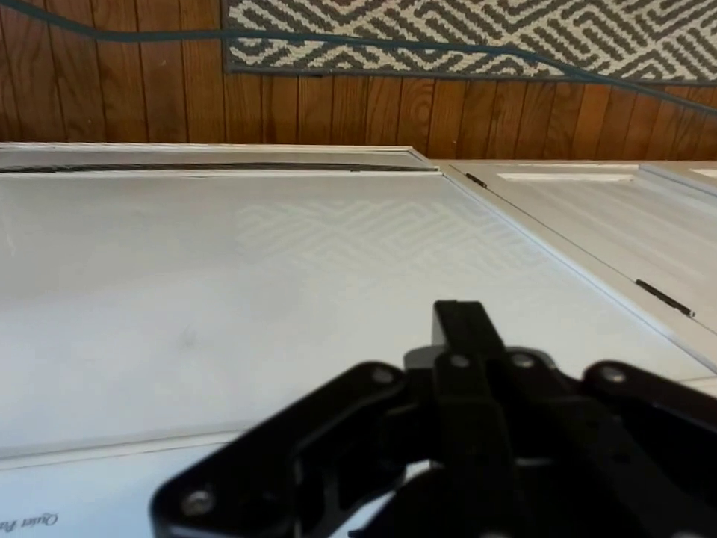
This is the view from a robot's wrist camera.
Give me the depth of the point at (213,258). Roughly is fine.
Around 0.44 m
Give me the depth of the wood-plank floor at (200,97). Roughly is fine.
Around 0.82 m
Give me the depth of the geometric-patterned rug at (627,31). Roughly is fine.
Around 0.90 m
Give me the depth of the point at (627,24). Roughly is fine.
Around 0.89 m
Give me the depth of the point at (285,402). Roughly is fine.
Around 0.27 m
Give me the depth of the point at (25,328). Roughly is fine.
Around 0.33 m
